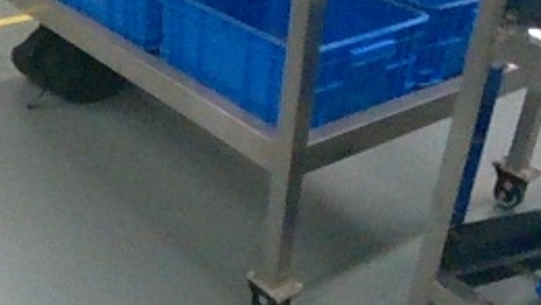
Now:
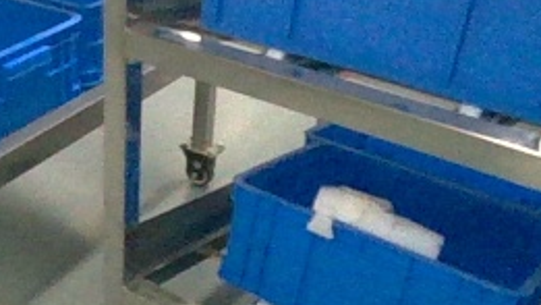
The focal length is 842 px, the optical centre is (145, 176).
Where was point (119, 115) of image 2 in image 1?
[471, 113]
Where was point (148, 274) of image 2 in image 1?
[459, 275]
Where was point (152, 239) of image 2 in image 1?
[471, 242]
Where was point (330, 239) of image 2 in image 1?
out of view
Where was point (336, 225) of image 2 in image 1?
out of view
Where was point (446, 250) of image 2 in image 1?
out of view
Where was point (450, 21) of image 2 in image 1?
out of view
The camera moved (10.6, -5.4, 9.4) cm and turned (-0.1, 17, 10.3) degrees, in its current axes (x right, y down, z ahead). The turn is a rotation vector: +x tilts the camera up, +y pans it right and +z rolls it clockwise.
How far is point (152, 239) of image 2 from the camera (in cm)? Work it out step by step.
In image 1: (471, 242)
Lens distortion: small
With the camera's turn undone = (471, 242) rotated by (0.1, -17, -10.3) degrees = (213, 202)
Shift in x = 213 - 152 = 61 px
Pixels from centre = 213 - 145 = 68 px
Depth = (focal length * move right - pixels from centre * move ahead) / shift = (842 * 10.6 - 68 * 9.4) / 61 = (8925.2 - 639.2) / 61 = 8286 / 61 = 135.8 cm
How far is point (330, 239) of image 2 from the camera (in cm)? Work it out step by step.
In image 1: out of view, so can't triangulate
Estimated depth ~ 114.7 cm
